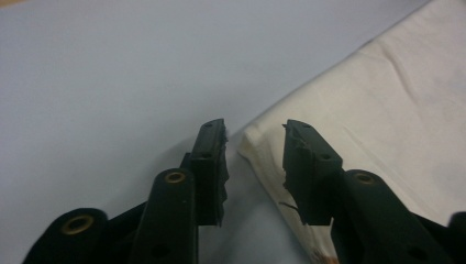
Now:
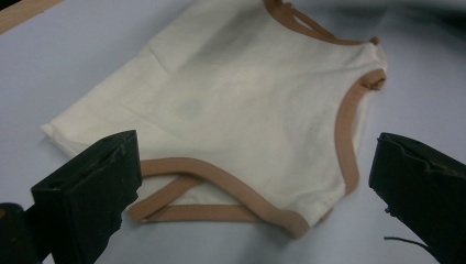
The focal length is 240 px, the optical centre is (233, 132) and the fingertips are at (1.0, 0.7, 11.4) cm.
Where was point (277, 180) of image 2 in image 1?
out of view
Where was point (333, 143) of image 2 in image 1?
out of view
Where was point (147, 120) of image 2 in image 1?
[388, 174]
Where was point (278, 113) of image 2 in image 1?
out of view
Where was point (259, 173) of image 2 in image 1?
out of view
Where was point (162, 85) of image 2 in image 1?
[404, 119]
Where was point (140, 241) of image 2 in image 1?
out of view
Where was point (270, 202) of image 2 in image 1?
out of view
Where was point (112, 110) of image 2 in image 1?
[334, 134]
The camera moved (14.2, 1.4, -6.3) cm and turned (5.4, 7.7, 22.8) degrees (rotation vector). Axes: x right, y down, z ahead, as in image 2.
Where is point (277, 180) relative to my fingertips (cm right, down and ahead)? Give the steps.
Same point in image 1: out of view, so can't triangulate
Depth by eye: about 16.8 cm
Right of the camera = (x - centre x) * depth / focal length = (277 - 233) * 16.8 / 240 = 3.1 cm
Down from the camera = (y - centre y) * depth / focal length = (180 - 132) * 16.8 / 240 = 3.4 cm
From the fingertips = (right, down, depth) - fingertips = (3.1, 3.4, 16.8) - (1.0, 0.7, 11.4) = (2.1, 2.7, 5.4) cm
Between the fingers? no
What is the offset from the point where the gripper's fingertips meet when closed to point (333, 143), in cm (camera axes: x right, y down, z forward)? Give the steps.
Same point in image 1: out of view, so can't triangulate
Depth by eye: about 18.6 cm
Right of the camera = (x - centre x) * depth / focal length = (333 - 233) * 18.6 / 240 = 7.8 cm
Down from the camera = (y - centre y) * depth / focal length = (143 - 132) * 18.6 / 240 = 0.9 cm
From the fingertips = (right, down, depth) - fingertips = (7.8, 0.9, 18.6) - (1.0, 0.7, 11.4) = (6.8, 0.2, 7.2) cm
Between the fingers? no
